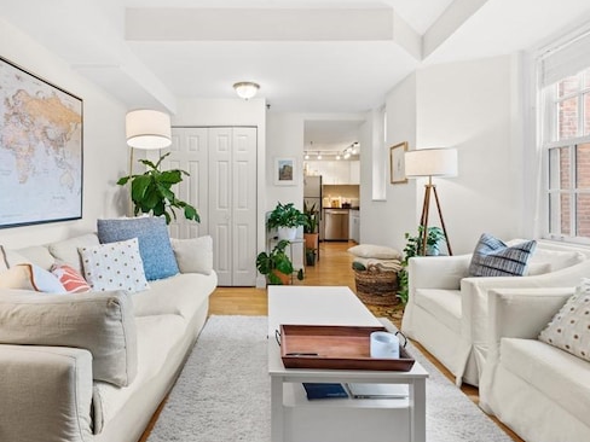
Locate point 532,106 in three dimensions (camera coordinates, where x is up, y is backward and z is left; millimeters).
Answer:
(995, -3423, -2046)

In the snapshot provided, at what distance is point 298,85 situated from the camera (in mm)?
4238

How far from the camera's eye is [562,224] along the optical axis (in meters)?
3.25

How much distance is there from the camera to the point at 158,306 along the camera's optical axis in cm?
219

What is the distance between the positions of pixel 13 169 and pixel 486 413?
9.71ft

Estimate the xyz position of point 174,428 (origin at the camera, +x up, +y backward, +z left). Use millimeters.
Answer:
(-978, -1726, 571)

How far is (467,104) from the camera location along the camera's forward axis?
3752mm

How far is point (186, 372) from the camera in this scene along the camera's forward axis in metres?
2.28

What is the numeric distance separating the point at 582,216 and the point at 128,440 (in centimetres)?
340

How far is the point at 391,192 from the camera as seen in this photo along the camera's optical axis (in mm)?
4755

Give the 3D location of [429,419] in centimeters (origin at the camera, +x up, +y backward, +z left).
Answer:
(-97, -190, -65)

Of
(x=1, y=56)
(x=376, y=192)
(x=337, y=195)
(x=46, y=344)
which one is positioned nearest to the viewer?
(x=46, y=344)

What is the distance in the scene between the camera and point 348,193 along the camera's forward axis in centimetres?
1117

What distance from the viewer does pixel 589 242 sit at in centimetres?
295

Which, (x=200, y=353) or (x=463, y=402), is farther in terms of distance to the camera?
(x=200, y=353)

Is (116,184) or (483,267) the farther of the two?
(116,184)

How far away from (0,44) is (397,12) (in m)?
2.91

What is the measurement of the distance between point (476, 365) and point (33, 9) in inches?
129

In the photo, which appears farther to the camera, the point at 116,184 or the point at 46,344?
the point at 116,184

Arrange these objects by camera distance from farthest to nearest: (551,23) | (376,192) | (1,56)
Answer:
(376,192) > (551,23) > (1,56)

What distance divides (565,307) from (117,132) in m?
3.96

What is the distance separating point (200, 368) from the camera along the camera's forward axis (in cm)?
234

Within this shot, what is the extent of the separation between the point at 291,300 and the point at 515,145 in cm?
255
